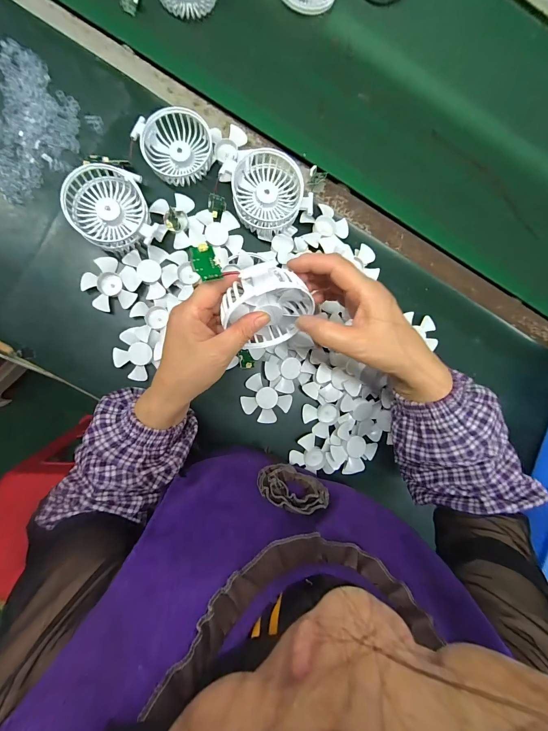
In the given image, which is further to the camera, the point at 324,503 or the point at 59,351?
the point at 59,351

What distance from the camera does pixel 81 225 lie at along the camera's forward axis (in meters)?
0.389

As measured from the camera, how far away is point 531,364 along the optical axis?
475mm

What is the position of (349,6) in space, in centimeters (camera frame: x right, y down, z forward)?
(11.1, -52.4, 44.5)

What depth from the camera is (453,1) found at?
466 millimetres

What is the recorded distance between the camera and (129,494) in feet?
1.032

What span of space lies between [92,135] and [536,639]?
2.277 feet

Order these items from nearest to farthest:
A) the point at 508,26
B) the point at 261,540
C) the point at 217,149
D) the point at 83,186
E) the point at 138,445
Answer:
1. the point at 261,540
2. the point at 138,445
3. the point at 83,186
4. the point at 217,149
5. the point at 508,26

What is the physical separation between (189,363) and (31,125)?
415 millimetres

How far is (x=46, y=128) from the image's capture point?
0.400 m

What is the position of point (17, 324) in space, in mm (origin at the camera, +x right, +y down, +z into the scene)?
(-341, -55, 406)

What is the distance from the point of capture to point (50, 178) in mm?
408

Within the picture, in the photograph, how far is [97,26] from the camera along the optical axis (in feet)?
1.400

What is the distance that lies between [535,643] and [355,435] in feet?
0.822

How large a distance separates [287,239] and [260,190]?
0.069m

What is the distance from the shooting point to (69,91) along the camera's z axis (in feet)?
1.330

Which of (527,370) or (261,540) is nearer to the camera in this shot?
(261,540)

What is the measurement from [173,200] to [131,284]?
131 mm

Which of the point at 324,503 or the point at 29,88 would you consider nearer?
the point at 324,503

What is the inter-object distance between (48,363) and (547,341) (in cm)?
75.2

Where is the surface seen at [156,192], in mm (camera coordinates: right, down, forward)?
(-164, -241, 425)

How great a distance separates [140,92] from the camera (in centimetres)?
41.0

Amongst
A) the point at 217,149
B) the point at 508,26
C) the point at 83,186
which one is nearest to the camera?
the point at 83,186
